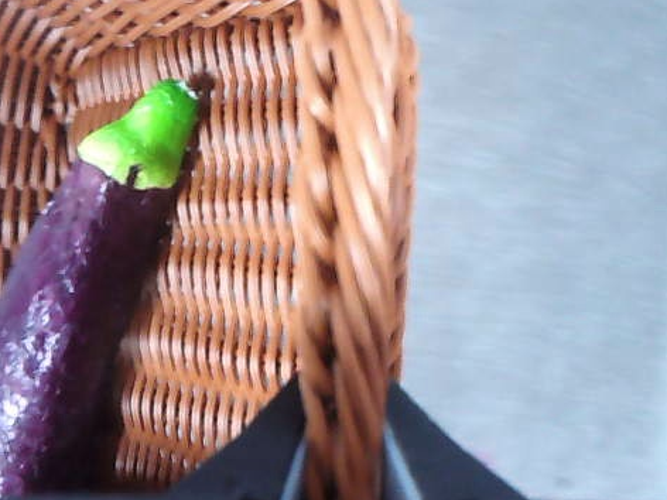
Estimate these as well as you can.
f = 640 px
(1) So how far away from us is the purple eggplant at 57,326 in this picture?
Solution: Approximately 7.4 in
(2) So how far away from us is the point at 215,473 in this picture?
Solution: Approximately 3.3 in
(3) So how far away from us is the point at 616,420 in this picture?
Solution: Approximately 11.1 in
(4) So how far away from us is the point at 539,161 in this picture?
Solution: Approximately 12.1 in
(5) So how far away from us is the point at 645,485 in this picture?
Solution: Approximately 10.8 in
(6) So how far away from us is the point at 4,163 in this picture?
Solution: Approximately 9.0 in
